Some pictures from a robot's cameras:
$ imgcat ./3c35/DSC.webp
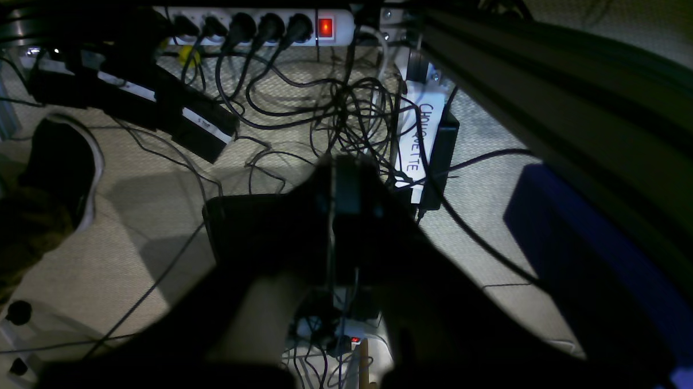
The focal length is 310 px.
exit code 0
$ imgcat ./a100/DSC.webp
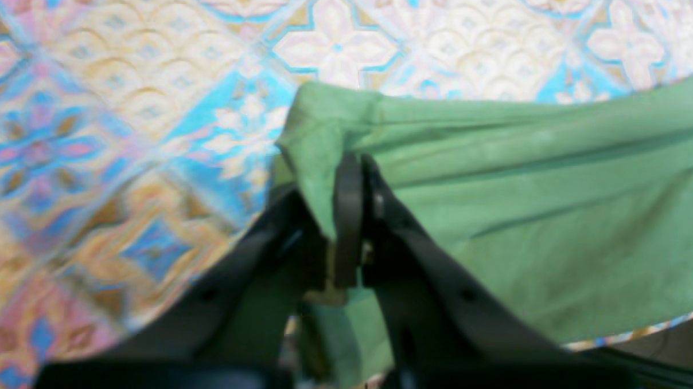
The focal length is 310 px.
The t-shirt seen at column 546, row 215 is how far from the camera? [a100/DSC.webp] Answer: Roughly 188 millimetres.
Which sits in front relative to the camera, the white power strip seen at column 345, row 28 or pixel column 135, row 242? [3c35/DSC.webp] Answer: The white power strip seen at column 345, row 28.
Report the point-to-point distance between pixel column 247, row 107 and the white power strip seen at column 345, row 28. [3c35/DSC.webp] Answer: Roughly 237 millimetres.
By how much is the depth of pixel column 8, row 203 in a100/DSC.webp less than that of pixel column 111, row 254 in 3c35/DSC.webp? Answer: 570 millimetres.
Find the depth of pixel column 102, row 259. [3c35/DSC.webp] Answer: Roughly 747 millimetres.
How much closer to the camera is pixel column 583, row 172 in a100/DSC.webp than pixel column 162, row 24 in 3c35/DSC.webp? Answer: 229 millimetres.
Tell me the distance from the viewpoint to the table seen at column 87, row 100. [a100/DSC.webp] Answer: Roughly 184 millimetres.
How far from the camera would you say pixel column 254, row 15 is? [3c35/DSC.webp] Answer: Roughly 419 millimetres.
